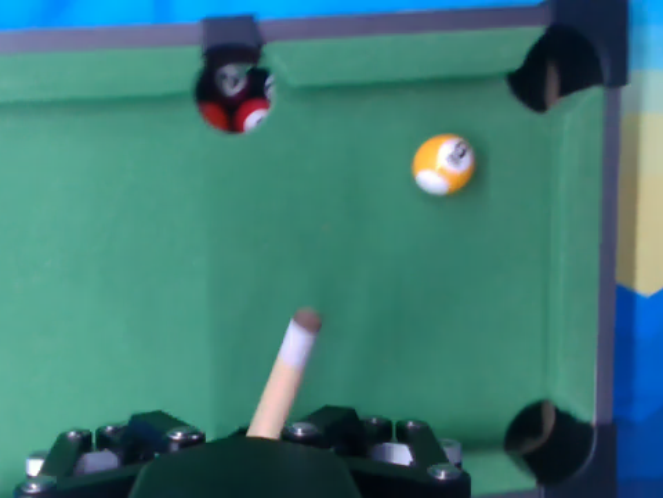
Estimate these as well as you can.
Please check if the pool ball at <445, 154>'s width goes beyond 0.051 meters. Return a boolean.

False

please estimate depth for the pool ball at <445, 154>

27.2 centimeters from the camera.

